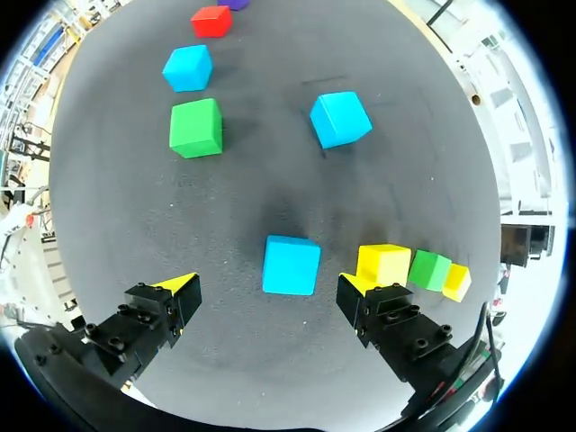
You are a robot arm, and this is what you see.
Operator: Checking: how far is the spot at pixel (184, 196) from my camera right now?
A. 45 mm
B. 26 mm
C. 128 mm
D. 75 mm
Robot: C.
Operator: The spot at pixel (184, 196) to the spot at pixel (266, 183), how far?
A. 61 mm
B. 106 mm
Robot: A.
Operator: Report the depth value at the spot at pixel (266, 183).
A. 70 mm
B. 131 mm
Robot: B.
